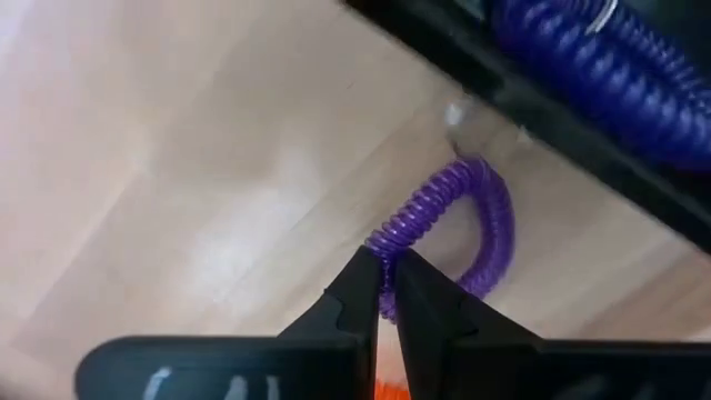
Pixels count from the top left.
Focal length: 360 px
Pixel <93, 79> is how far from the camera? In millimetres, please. 96
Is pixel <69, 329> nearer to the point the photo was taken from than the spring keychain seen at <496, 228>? Nope.
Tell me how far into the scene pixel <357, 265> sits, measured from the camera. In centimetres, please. 9
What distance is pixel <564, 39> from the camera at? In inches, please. 3
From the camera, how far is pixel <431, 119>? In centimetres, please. 10
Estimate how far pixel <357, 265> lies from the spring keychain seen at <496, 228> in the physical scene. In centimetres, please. 5
